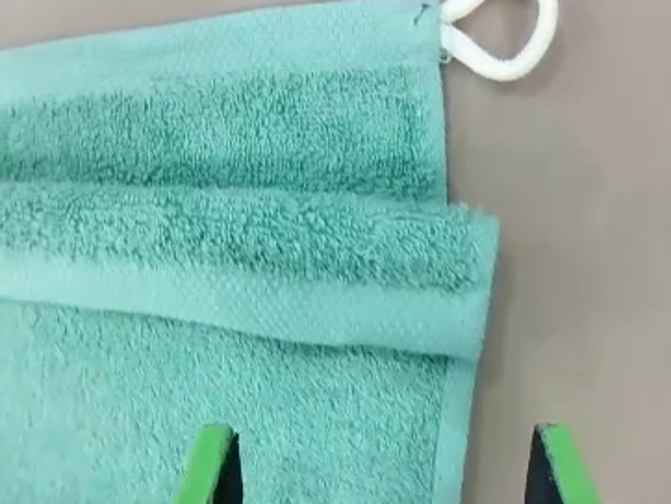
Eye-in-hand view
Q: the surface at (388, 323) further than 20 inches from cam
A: No.
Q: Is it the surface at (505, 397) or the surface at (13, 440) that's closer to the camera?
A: The surface at (505, 397).
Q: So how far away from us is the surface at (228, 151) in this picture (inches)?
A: ~7 inches.
